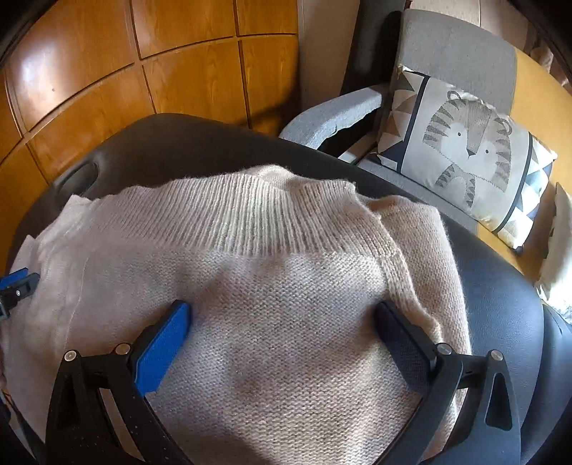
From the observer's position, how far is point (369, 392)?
0.271ft

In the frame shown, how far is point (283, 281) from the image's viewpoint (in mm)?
117

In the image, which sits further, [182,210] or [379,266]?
[182,210]

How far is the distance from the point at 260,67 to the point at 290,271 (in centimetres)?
93.7

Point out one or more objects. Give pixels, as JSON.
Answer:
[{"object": "tiger cushion", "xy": [465, 143]}, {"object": "grey armchair", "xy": [458, 50]}]

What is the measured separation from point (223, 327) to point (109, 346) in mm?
76

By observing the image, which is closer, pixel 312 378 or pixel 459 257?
pixel 312 378

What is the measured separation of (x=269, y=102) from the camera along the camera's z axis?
857mm

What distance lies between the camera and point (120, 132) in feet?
1.31

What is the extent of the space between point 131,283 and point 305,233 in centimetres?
11.9

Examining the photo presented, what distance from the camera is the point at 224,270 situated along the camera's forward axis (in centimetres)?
12.2

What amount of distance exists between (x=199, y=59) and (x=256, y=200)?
0.72 metres

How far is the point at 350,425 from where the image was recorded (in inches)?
2.78

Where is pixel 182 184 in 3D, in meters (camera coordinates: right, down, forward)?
(-0.084, -0.046, 0.164)

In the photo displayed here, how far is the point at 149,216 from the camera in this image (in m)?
0.15

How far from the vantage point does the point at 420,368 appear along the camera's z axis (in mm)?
62

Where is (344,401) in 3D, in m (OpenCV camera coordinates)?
(0.028, 0.075, 0.080)

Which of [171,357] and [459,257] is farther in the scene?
[459,257]
